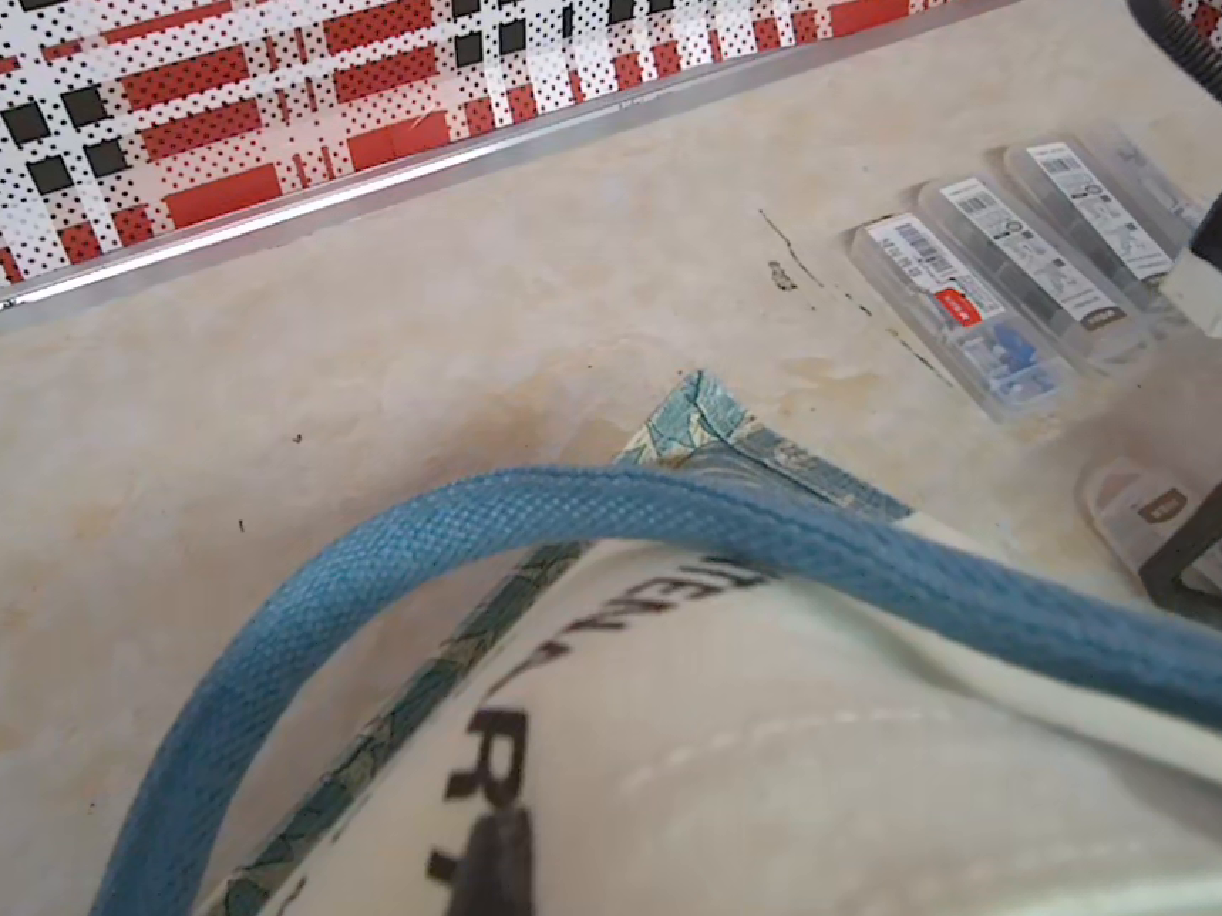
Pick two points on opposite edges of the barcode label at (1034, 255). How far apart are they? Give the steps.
Actual size ≈ 10.8 cm
Edge pixels: (956, 182), (1107, 323)
Size in the image = √((1107 − 956)² + (323 − 182)²) = 207 px
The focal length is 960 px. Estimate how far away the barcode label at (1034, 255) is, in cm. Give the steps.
Distance from the camera = focal length × actual size / size in the image = 960 × 10.8 / 207 = 50.1 cm
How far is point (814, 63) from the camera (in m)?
0.66
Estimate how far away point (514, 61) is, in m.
0.63
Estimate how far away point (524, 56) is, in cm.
63.1
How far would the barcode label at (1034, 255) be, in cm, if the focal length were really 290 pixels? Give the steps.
Distance from the camera = focal length × actual size / size in the image = 290 × 10.8 / 207 = 15.1 cm
